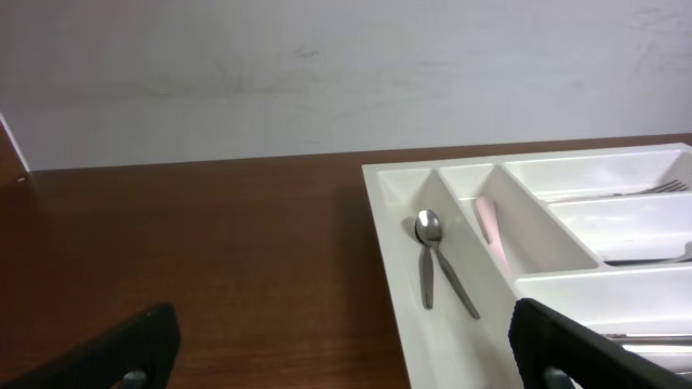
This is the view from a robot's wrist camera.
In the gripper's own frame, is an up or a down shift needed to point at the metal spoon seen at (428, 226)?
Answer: Down.
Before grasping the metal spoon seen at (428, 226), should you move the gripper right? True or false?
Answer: True.
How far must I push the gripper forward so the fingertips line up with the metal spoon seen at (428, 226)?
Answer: ~0.263 metres.
